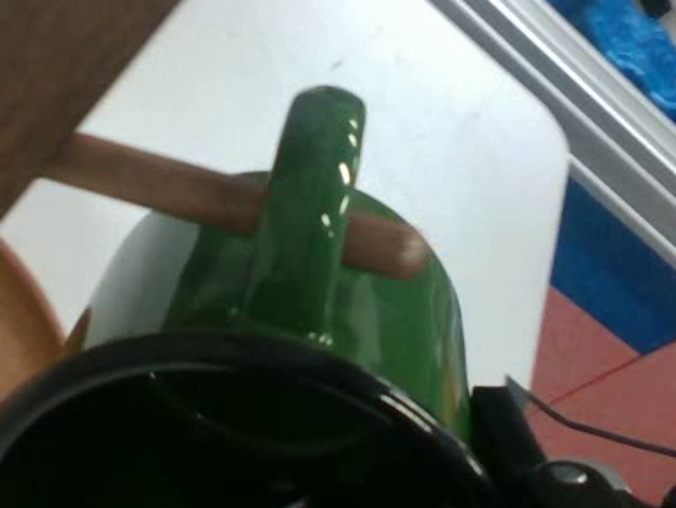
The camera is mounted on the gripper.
The depth at the spot at 657,434 is 1107 mm.
The depth at the spot at 15,249 is 342 mm.
The depth at the spot at 500,20 is 763 mm.
